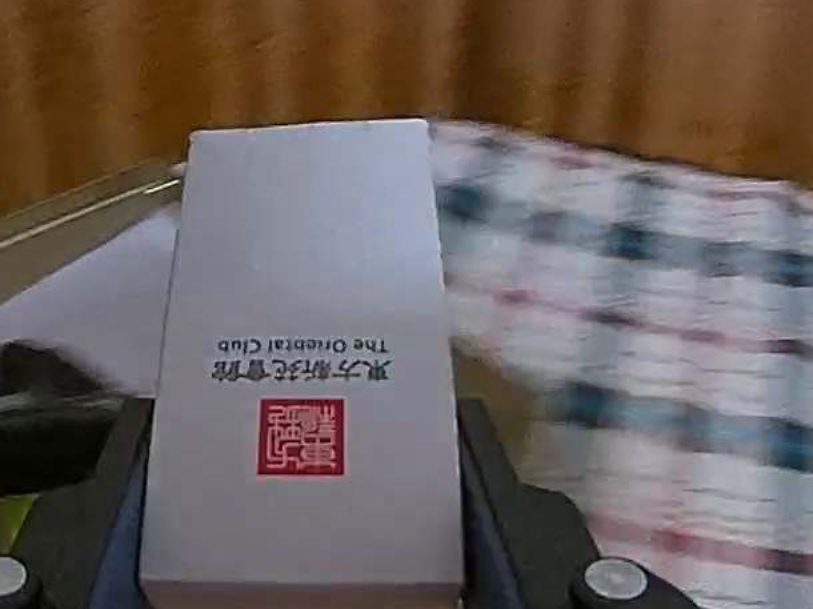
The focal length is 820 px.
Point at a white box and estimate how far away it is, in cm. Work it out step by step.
Position in the image: (305, 412)
Endpoints: (159, 377), (451, 367)
Span in the image = √((451 - 159)² + (377 - 367)²) = 292 px
Physical span ≈ 3.9 cm
Depth = focal length × physical span / span in the image = 820 × 3.9 / 292 = 11.0 cm
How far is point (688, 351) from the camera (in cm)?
28.6
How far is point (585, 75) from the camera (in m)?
0.57
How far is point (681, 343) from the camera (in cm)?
29.1
